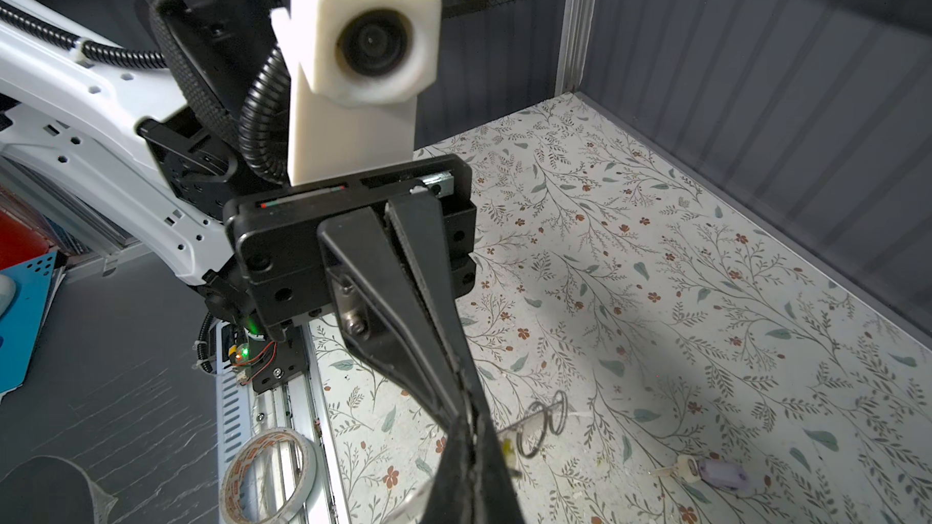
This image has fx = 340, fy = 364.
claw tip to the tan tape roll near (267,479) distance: 43.3 cm
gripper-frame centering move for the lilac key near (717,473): 25.9 cm to the right; 28.7 cm down
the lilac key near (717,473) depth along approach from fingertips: 16.7 cm
